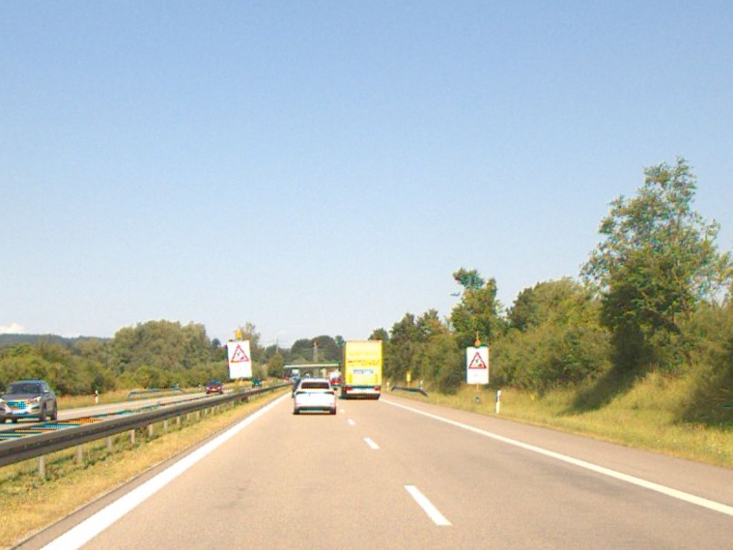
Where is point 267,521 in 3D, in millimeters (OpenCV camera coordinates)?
(-1047, 2470, 16288)

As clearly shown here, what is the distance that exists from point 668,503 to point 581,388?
48219 millimetres

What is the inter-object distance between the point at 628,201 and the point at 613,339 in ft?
27.8

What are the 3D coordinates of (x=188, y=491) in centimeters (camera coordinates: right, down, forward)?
(-233, 270, 2032)

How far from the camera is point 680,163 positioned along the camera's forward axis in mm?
57532

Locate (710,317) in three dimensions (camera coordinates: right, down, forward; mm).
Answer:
(11762, 1397, 53454)

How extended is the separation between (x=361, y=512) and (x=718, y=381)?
31.3 m

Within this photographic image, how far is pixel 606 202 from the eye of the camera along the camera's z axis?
191ft

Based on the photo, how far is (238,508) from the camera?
17.9m

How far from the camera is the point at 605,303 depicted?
204 feet

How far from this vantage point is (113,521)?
1609cm

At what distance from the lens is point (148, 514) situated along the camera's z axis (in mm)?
16859

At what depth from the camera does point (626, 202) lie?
58.2m

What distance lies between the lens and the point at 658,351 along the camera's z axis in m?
61.5

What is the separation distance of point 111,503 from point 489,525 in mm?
4808

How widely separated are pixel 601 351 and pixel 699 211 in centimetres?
1272

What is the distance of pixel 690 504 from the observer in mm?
19090

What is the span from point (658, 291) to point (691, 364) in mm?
4833
